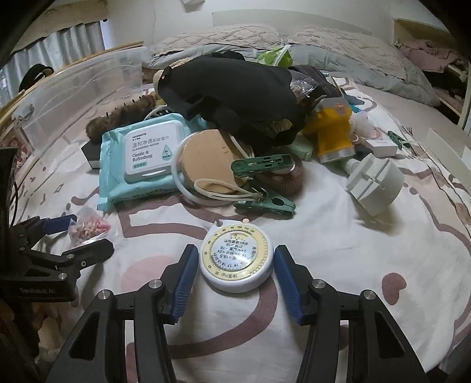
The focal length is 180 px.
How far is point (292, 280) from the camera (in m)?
0.08
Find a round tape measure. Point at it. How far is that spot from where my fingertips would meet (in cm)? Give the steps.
Where the fingertips would meet: at (238, 252), depth ≈ 12.9 cm
Round tape measure: at (237, 259), depth ≈ 10.9 cm
Ahead = object depth - fingertip depth = 10.9 - 12.9 = -2.0 cm
Right of the fingertips ≈ -0.1 cm
Down from the fingertips ≈ -0.1 cm
Distance = sqrt(ahead^2 + right^2 + down^2) = sqrt((-2.0)^2 + (-0.1)^2 + (-0.1)^2) = 2.0 cm
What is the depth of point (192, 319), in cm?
9.7
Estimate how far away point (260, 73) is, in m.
0.15
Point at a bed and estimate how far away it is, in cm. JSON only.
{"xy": [338, 242], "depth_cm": 12.3}
